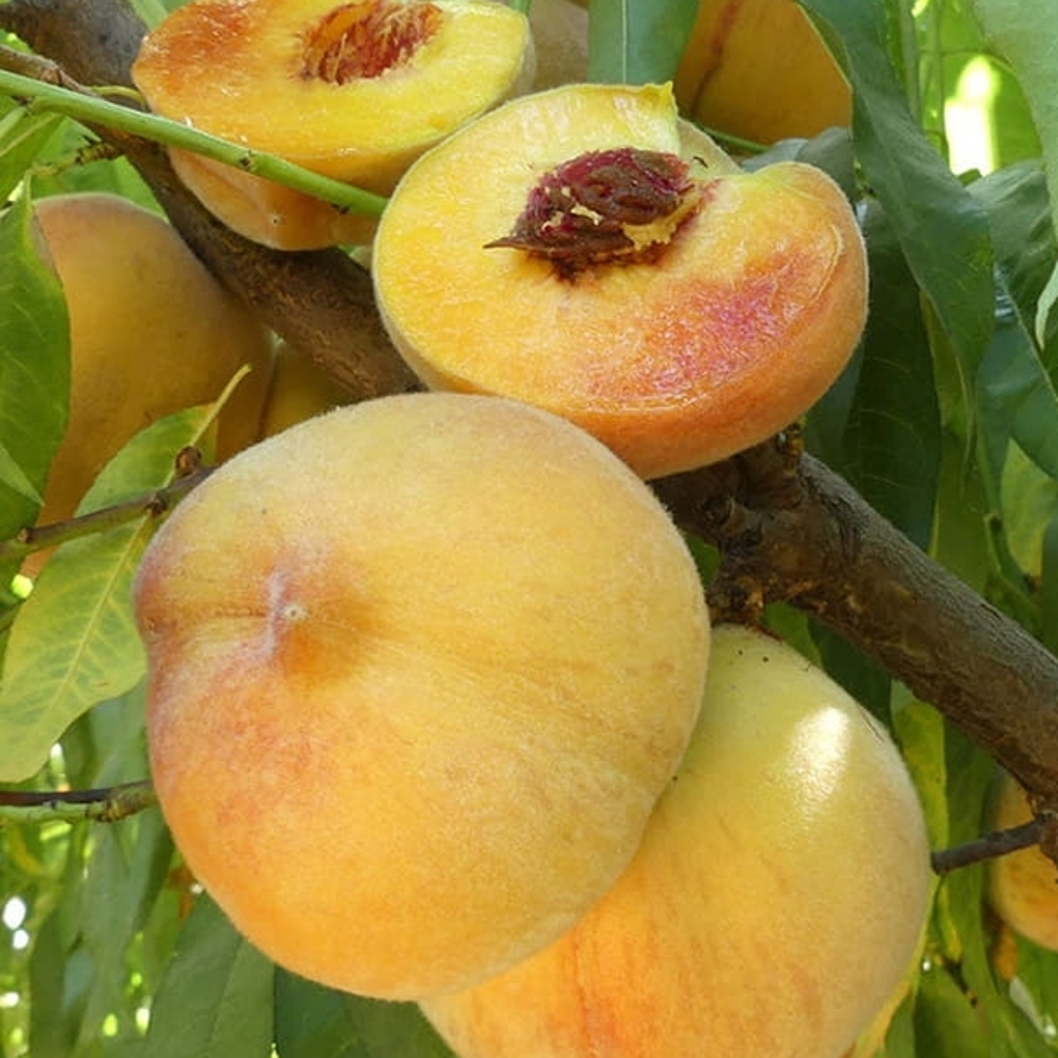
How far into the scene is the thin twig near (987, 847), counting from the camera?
449 millimeters from the camera.
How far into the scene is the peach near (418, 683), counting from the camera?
327 millimeters from the camera.
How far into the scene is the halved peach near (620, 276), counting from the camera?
379 millimeters from the camera.
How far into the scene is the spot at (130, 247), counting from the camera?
459 millimeters from the camera.
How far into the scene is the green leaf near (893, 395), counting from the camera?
455 millimeters from the camera.
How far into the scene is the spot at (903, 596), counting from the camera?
410 millimeters from the camera.
